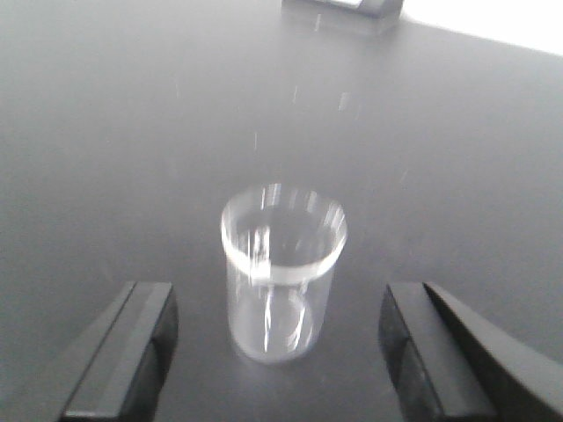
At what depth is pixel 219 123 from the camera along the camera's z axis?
0.422 meters

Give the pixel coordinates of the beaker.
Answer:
(281, 281)

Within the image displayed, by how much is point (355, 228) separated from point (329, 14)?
51.1 centimetres

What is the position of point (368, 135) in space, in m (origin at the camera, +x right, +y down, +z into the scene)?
(0.085, -0.058, 0.419)

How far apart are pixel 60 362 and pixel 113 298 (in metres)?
0.179

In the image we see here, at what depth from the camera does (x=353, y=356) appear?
22.6 cm

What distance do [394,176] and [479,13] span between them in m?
0.398

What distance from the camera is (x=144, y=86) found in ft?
1.557

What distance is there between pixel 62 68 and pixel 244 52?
217mm

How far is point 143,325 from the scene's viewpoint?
0.092 m

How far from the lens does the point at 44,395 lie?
7.1cm

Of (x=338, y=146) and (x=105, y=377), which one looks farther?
(x=338, y=146)

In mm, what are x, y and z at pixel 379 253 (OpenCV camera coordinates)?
(66, 38, 290)

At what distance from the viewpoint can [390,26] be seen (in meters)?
0.670

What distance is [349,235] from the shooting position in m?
0.302

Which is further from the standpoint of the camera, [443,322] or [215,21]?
[215,21]

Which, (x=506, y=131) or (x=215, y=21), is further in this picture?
(x=215, y=21)

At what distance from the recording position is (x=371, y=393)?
0.694 feet
